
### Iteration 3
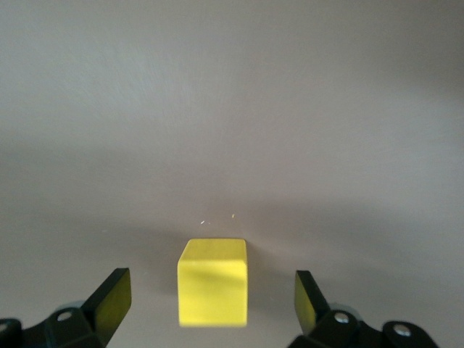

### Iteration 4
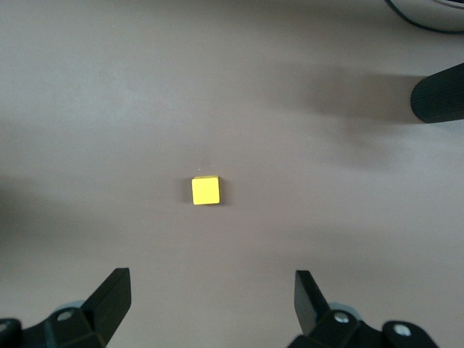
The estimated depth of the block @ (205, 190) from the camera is 0.535 metres.
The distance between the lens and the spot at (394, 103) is 0.574 metres.
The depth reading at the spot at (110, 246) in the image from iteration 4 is 0.593 metres.
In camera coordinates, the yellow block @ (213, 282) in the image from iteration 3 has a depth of 0.200 metres.
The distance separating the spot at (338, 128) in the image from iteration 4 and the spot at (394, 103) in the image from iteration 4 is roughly 0.125 metres.
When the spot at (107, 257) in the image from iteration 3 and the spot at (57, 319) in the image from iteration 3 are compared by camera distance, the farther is the spot at (107, 257) in the image from iteration 3.
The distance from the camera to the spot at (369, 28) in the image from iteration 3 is 0.224 metres.
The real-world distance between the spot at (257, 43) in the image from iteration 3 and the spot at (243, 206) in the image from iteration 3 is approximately 0.136 metres.
